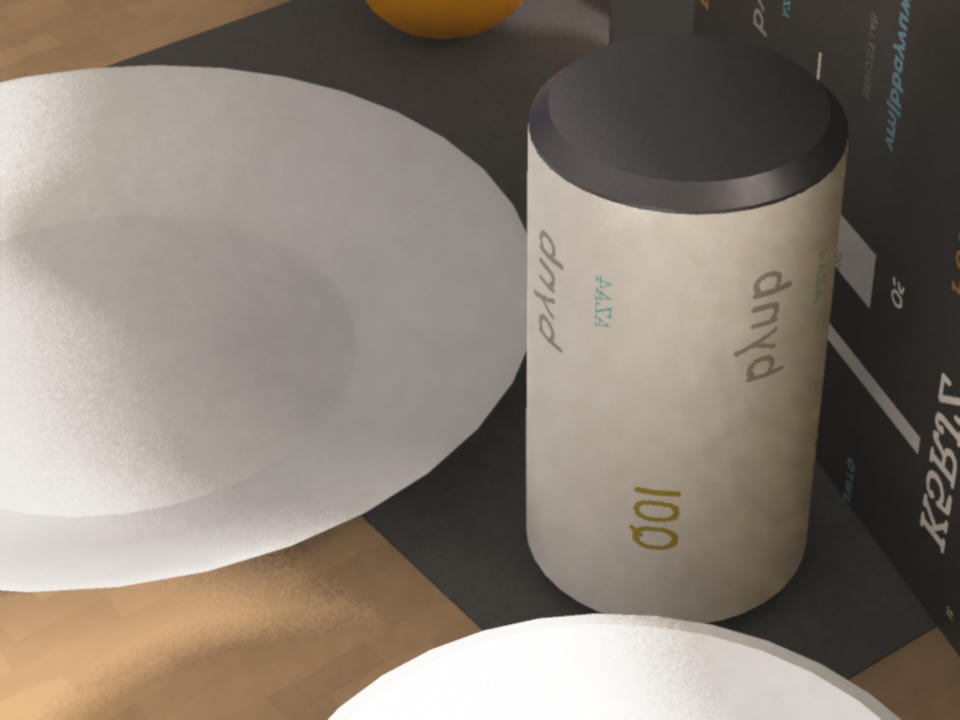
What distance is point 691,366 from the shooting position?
1.547ft

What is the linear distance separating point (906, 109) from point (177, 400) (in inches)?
8.10

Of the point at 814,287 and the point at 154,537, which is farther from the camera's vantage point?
the point at 154,537

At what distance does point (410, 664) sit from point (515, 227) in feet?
0.619

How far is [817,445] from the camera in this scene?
0.566m

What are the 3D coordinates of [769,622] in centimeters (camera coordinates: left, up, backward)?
(-6.6, -6.0, -52.5)

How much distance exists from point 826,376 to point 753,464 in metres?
0.067

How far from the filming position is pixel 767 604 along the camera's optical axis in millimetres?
530

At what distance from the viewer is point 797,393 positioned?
49.0 centimetres

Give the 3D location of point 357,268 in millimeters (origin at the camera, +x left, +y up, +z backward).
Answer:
(33, 25, -625)

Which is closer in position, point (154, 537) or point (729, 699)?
point (729, 699)

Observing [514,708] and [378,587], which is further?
[378,587]

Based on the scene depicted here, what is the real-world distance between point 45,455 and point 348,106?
0.150 m

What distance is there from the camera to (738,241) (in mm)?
454

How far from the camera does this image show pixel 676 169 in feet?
1.484

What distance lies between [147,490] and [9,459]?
38mm

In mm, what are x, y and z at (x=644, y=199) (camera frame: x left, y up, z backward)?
(-32, 32, -450)

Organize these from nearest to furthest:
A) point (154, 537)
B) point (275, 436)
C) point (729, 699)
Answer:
point (729, 699)
point (154, 537)
point (275, 436)

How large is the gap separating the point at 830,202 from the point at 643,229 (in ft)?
0.136

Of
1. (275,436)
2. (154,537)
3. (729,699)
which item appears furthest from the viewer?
(275,436)

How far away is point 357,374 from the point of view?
1.940 feet

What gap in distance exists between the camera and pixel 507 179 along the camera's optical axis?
2.202 feet

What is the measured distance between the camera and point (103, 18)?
29.55 inches
